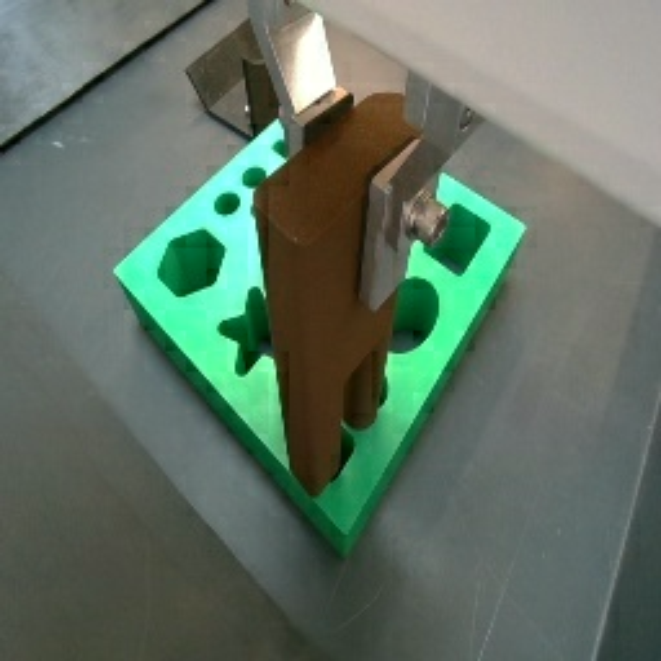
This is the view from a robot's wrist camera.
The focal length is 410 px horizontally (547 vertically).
> Nearer to camera: the point at column 295, row 259, or the point at column 468, row 577?
(1) the point at column 295, row 259
(2) the point at column 468, row 577
(1)
> Depth of the point at column 262, row 233 from the viewer?
(1) 12.6 cm
(2) 24.7 cm
(3) 48.3 cm
(1)
> how far away is the point at column 605, row 437 from the camera in this shot
(1) 29.1 cm
(2) 49.4 cm
(1)
> Give me the depth of the point at column 435, row 450.
(1) 29.1 cm
(2) 42.1 cm
(1)
> Is the point at column 210, row 78 less than 20 cm away from where the picture was taken?
(1) Yes
(2) No
(2)
> Compute the depth of the point at column 600, row 507 in camera coordinates.
(1) 17.9 cm
(2) 27.0 cm
(2)
> Tell me how far it is between the point at column 295, row 259 and the point at column 600, row 507.
(1) 10.6 cm
(2) 26.9 cm
(3) 16.9 cm
(2)
